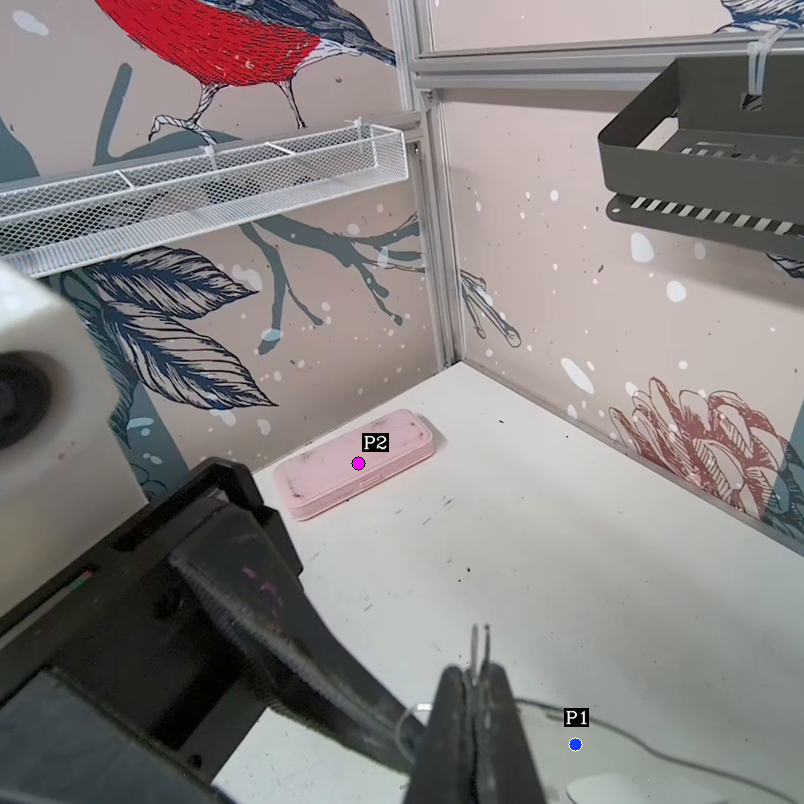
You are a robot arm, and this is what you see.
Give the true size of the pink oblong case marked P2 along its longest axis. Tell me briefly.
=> About 20.7 centimeters, I think.
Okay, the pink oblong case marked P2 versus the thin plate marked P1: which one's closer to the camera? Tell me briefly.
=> The thin plate, it seems.
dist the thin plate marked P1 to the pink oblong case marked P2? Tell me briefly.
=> That's roughly 38.7 centimeters.
